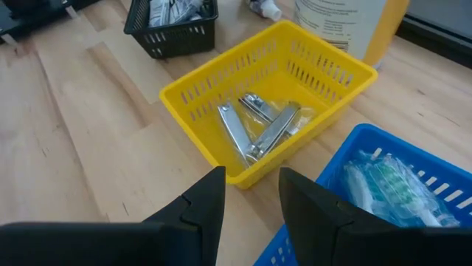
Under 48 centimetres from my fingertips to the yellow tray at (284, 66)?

Yep

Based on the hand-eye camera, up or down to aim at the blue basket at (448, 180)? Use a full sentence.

In this camera frame, the fingers aim at the blue basket once they move down.

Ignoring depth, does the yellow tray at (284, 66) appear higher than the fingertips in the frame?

Yep.

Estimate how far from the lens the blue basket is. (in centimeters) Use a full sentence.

Relative to the camera, the blue basket sits at a depth of 14.9 centimetres.

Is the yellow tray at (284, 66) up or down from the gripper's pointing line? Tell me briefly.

It's up in the gripper's frame.

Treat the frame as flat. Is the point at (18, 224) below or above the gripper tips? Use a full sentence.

The point at (18, 224) appears below the gripper tips in the frame.

